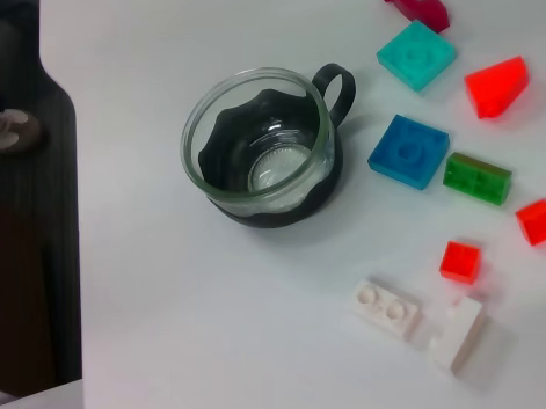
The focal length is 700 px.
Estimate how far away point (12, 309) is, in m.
1.141
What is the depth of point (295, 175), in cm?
32.3
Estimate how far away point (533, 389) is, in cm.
30.2
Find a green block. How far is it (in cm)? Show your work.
Location: (482, 180)
Edge pixels: (447, 167), (508, 189)
Apparent size = sqrt((508 - 447)^2 + (189 - 167)^2) = 65 px
Physical size: about 3.2 cm
Depth = focal length * physical size / apparent size = 700 * 3.2 / 65 = 34.5 cm
